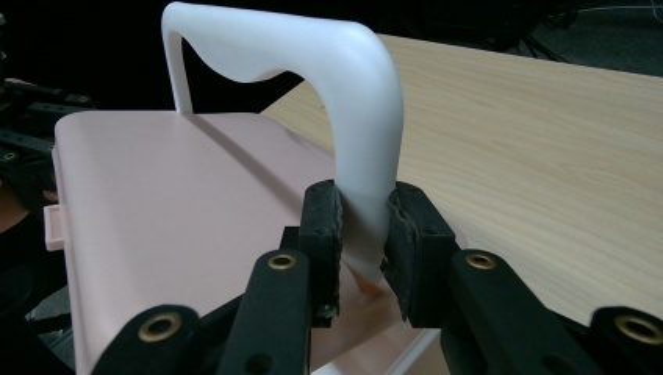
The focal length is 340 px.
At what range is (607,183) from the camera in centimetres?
31.3

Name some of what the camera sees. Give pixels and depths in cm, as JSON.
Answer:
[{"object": "lid", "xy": [172, 227], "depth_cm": 11.7}, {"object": "handle", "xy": [368, 157], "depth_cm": 8.0}]

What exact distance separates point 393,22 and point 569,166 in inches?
51.81

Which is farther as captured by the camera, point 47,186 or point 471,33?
point 471,33

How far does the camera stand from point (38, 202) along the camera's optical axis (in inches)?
10.34

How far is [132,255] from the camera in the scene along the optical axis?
0.100 metres

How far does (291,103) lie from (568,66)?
409 mm

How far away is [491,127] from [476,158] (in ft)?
0.179

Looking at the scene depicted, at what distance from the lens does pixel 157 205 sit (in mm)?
133

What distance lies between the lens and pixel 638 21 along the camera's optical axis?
1.359 m

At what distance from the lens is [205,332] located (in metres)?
0.061

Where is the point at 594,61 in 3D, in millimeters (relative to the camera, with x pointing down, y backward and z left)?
(-483, -1296, -1014)

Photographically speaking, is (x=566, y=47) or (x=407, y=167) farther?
(x=566, y=47)

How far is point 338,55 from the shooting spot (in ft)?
0.245

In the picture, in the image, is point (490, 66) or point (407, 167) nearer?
point (407, 167)

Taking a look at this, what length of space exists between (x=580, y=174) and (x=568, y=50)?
1.396 m

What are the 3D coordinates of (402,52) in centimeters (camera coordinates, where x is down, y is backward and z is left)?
(-23.5, -59.2, -12.5)

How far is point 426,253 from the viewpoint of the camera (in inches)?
2.84
